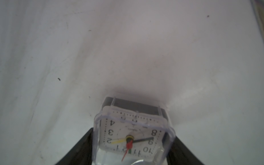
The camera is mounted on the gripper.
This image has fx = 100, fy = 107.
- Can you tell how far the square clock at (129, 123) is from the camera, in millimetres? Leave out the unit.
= 74
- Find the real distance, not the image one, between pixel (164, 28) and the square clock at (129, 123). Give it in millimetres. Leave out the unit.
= 79
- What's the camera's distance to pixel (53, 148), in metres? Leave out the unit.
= 0.118
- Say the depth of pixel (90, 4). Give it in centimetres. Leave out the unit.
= 8.0
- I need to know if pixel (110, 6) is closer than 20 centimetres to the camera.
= Yes
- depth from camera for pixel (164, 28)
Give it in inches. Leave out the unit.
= 3.2
